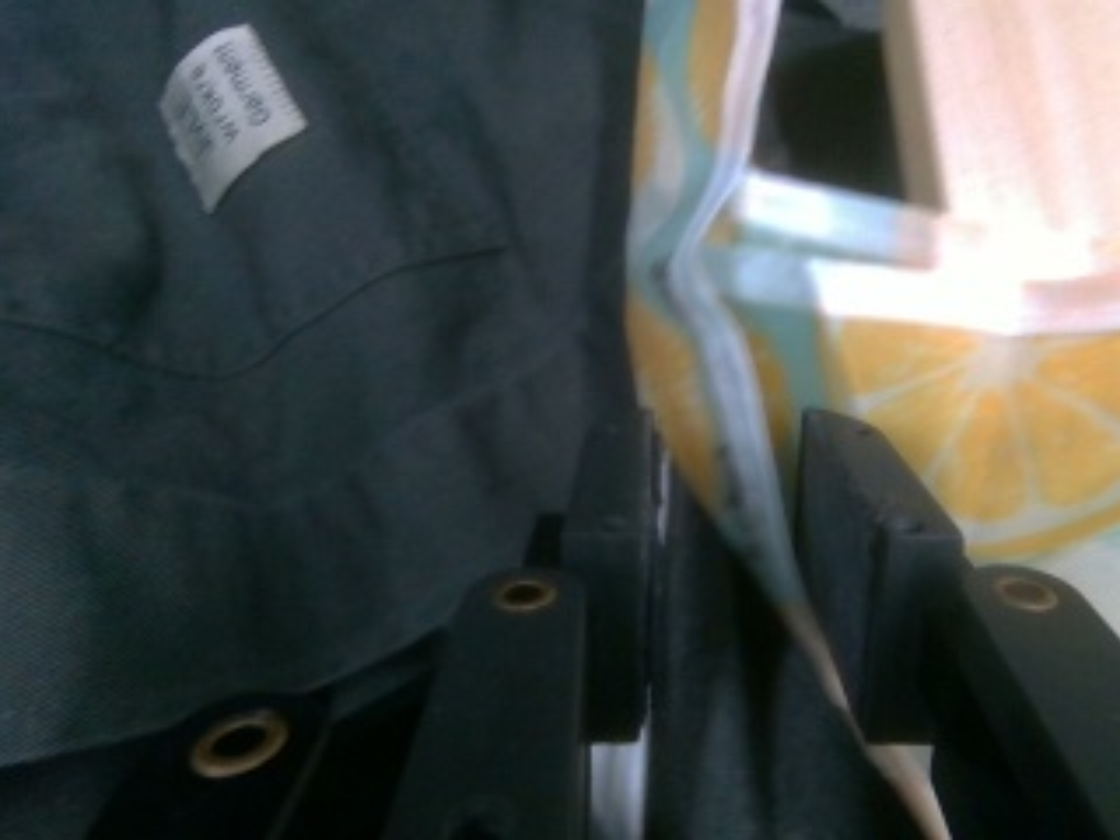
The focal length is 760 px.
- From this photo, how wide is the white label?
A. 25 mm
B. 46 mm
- A. 25 mm
